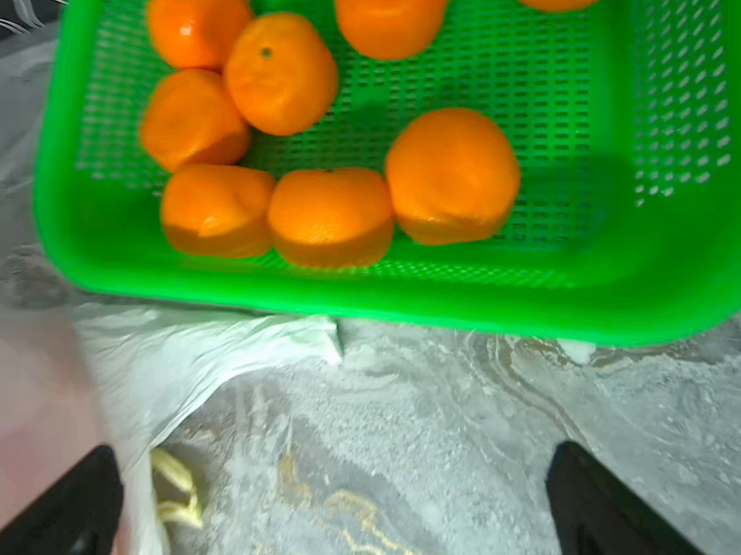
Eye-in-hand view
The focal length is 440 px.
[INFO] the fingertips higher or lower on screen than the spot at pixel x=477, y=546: higher
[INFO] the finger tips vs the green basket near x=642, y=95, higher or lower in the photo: lower
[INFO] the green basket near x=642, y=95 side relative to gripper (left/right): right
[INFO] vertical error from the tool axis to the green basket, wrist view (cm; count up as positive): 3.7
